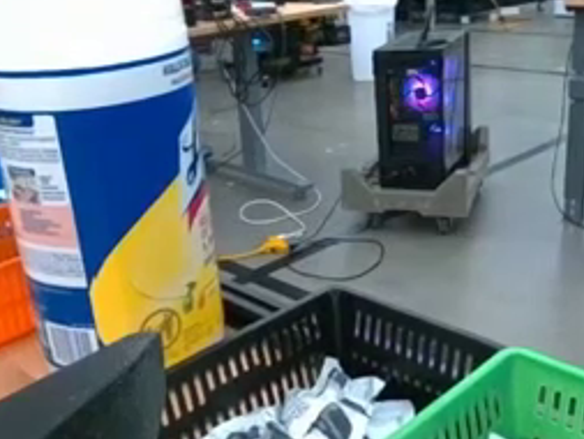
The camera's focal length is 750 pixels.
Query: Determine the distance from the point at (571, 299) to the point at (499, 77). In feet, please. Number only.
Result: 7.7
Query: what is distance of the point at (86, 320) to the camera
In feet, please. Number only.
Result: 1.3
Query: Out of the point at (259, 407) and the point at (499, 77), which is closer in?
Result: point at (259, 407)
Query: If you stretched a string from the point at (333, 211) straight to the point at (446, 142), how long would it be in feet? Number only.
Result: 2.0
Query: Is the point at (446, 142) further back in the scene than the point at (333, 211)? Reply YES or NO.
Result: NO
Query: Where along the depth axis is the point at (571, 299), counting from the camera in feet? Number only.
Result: 7.0
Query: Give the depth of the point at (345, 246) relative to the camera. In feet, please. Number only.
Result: 8.6
